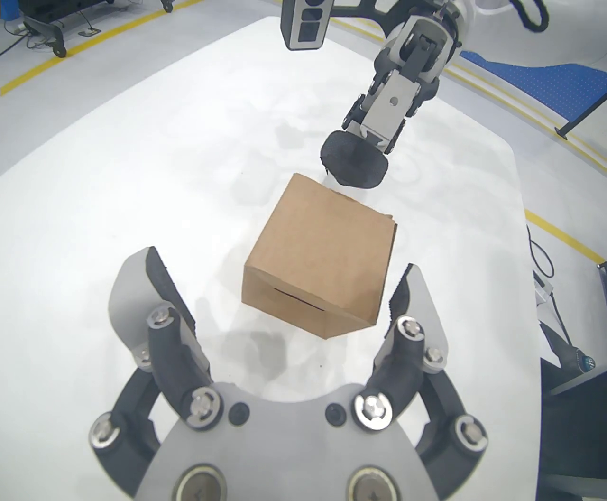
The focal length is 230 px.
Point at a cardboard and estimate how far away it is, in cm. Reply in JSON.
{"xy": [317, 263], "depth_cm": 13.3}
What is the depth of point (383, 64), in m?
0.16
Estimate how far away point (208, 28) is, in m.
1.62
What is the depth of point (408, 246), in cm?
26.4
